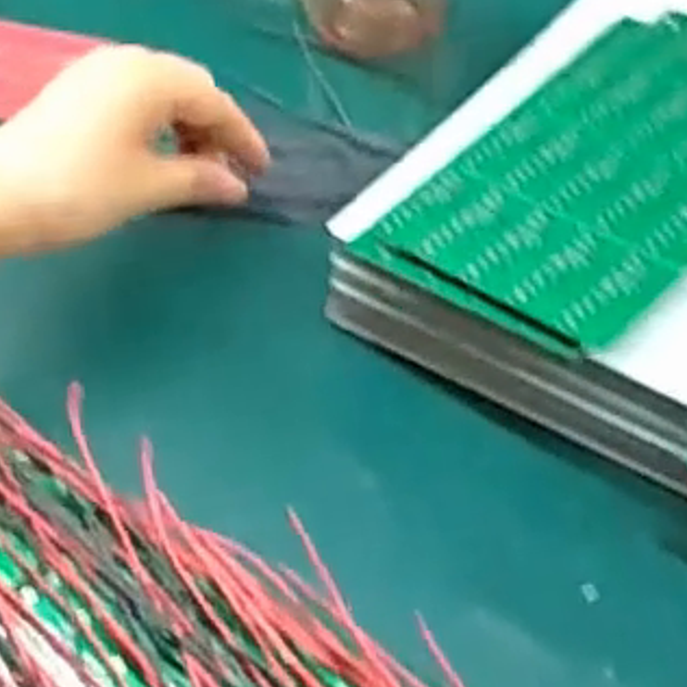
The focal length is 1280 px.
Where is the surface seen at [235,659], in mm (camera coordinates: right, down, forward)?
(-32, 95, 390)

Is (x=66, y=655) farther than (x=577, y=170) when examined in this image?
No

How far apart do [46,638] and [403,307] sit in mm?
166

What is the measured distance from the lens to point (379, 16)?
0.630 meters

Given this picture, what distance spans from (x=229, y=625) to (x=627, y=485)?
141 mm

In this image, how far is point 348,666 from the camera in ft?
1.258

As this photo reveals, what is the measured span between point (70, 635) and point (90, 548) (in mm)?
29

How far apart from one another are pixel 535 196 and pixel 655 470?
0.354 feet

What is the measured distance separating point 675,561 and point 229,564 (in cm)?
14.2

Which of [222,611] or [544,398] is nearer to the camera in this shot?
[222,611]

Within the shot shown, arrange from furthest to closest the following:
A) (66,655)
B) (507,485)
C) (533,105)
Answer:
(533,105)
(507,485)
(66,655)

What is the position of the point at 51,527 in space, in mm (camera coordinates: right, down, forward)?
(-96, 60, 422)

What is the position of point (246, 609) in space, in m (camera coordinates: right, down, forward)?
(-0.030, 0.082, 0.397)

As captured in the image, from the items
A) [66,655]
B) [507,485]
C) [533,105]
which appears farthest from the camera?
[533,105]

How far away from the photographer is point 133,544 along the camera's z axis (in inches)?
16.29

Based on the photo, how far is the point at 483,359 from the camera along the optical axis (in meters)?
0.452

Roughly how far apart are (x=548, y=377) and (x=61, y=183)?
182 mm

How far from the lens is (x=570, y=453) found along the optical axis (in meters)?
0.443

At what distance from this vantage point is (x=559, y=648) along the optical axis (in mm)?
395

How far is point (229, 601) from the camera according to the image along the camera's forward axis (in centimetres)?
39.9

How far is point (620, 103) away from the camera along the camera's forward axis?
50.0 cm

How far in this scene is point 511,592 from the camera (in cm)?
41.0

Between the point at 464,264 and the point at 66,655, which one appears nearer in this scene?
the point at 66,655
